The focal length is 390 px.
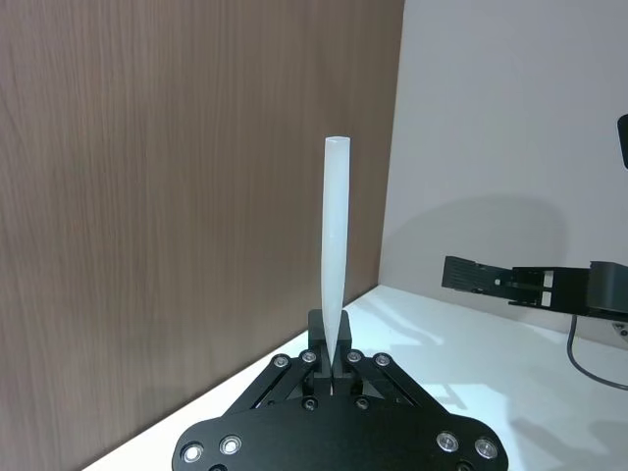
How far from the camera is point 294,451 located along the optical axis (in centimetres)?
12.3

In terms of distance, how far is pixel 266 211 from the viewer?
1.675 feet

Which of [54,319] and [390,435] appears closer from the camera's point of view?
[390,435]

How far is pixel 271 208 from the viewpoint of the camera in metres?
0.517

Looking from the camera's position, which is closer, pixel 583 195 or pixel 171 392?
pixel 171 392

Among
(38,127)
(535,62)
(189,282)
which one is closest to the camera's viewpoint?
(38,127)

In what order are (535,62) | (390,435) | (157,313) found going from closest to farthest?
(390,435) < (157,313) < (535,62)

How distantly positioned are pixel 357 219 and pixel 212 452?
2.080 feet

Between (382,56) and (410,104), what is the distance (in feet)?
0.394

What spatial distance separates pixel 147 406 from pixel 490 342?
0.542 m

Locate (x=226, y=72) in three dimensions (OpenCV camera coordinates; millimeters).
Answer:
(-92, -176, 408)

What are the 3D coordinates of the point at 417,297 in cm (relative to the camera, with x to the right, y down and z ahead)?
(22.6, 13.1, 83.7)

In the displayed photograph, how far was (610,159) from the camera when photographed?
61.8 centimetres

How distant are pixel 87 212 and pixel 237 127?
18.8 centimetres

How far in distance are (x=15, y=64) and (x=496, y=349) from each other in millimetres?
703

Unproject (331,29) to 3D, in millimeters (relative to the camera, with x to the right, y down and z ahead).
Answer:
(26, -297, 549)

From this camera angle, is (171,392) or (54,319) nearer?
(54,319)

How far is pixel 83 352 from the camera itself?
0.340 m

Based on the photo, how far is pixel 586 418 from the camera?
48.2 cm

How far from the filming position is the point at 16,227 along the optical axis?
0.279 metres

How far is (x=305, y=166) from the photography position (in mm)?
562

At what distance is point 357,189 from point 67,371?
20.67 inches

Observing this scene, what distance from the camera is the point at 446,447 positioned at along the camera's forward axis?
0.121 metres
